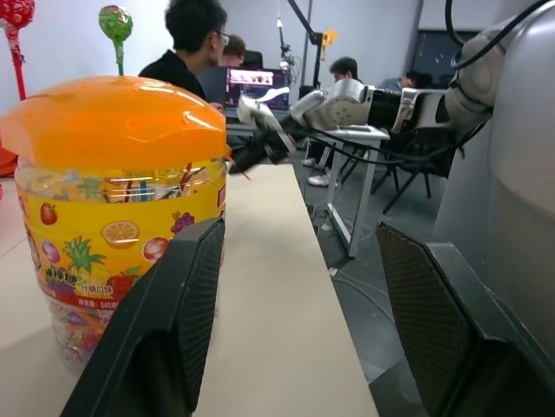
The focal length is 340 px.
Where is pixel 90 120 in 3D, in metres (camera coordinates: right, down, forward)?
(-0.093, -0.045, 0.169)

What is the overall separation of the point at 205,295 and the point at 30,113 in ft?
0.529

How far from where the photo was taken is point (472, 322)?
60 millimetres

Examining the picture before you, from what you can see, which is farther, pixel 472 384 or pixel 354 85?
pixel 354 85

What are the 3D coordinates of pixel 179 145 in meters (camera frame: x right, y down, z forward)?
(-0.053, -0.035, 0.186)

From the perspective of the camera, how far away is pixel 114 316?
63 mm

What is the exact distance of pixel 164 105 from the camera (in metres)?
0.190

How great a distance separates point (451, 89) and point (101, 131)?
0.402 m

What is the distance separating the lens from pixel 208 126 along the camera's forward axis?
7.76 inches

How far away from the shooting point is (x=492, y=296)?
0.063 metres

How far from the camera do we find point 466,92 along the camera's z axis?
387 millimetres

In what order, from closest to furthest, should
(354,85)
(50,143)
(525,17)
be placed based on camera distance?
(50,143)
(525,17)
(354,85)

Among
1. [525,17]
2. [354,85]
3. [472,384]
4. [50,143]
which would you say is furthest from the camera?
[354,85]

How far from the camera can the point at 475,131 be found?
42.4 centimetres

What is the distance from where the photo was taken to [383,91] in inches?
18.47

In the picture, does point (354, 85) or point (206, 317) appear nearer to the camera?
point (206, 317)

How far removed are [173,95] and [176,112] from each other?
2.0 cm

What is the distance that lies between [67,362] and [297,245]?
0.983 ft

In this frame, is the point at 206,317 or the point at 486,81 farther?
the point at 486,81

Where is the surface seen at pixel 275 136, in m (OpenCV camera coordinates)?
(-0.003, -0.110, 0.517)

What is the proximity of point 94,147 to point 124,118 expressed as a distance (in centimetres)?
2.1

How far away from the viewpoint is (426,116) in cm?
44.7
